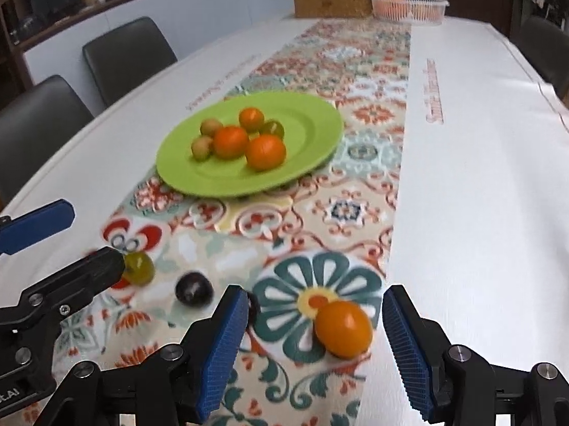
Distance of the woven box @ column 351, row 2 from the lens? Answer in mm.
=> Depth: 867 mm.
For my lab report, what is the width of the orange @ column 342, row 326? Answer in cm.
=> roughly 3.0 cm
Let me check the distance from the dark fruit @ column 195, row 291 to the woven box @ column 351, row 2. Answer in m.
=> ~0.999 m
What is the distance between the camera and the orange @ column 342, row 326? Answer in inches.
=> Somewhere near 6.7 in.
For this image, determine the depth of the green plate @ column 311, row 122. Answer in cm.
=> Estimated at 36.6 cm.
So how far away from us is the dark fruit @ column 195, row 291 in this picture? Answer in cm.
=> I'd estimate 20.3 cm.
